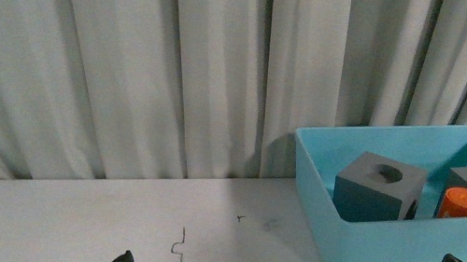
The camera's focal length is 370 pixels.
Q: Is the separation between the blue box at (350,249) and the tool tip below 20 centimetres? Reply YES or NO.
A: NO.
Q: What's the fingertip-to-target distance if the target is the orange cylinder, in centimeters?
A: 41.5
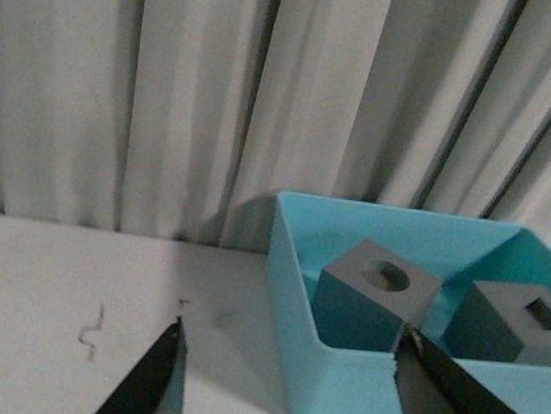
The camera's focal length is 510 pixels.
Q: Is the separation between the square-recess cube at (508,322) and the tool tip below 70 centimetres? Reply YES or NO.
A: YES.
